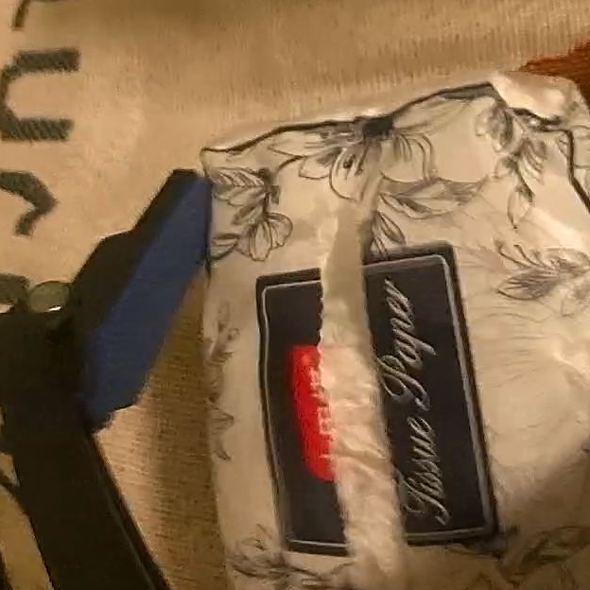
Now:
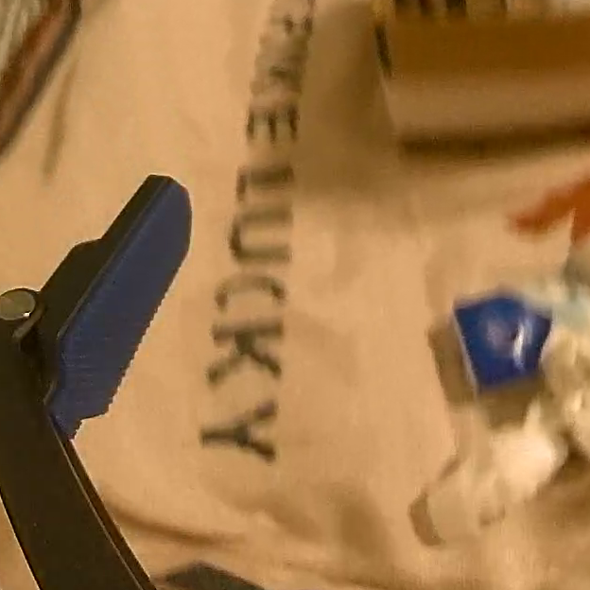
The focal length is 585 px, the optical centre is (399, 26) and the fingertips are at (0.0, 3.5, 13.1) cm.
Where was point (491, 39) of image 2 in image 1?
out of view
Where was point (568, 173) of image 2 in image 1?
[571, 13]
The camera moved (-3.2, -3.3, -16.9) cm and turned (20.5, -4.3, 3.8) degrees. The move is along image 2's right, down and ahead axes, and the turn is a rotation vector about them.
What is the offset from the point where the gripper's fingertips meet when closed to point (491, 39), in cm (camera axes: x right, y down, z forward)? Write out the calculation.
Same point in image 1: out of view, so can't triangulate
Estimated depth ≈ 29.9 cm
Right of the camera = (x − centre x) × depth / focal length = (491 − 399) × 29.9 / 585 = 4.7 cm
Down from the camera = (y − centre y) × depth / focal length = (39 − 26) × 29.9 / 585 = 0.7 cm
From the fingertips = (right, down, depth) − fingertips = (4.7, 0.7, 29.9) − (0.0, 3.5, 13.1) = (4.7, -2.8, 16.8) cm
Between the fingers? no
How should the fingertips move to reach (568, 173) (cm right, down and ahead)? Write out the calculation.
Same point in image 1: (571, 13)
Lens distortion: too large to triangulate
Estimated depth ≈ 33.7 cm
Right of the camera ≈ 10.2 cm
Down from the camera ≈ 8.9 cm
From the fingertips = (right, down, depth) − fingertips = (10.2, 8.9, 33.7) − (0.0, 3.5, 13.1) = (10.2, 5.4, 20.6) cm
Between the fingers? no
